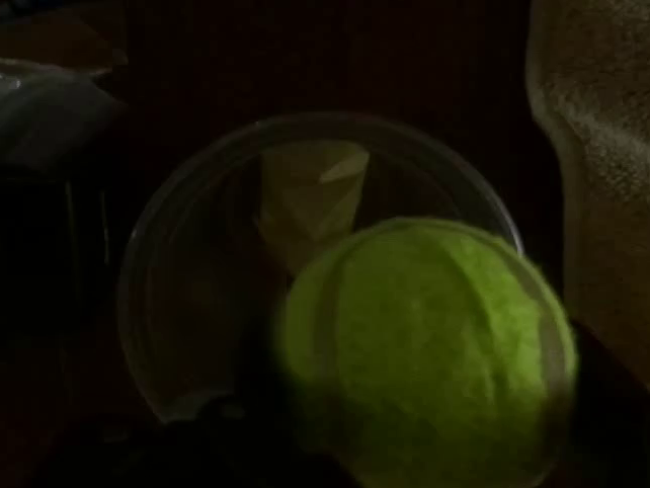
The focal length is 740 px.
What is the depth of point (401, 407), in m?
0.135
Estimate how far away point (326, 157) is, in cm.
21.8
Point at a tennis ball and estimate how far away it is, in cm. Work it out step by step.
Position in the image: (424, 348)
Edges: (310, 263), (551, 465)
Apparent size = √((551 - 310)² + (465 - 263)²) = 314 px
Real size ≈ 5.8 cm
Distance from the camera = focal length × real size / apparent size = 740 × 5.8 / 314 = 13.7 cm
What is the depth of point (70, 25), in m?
0.236
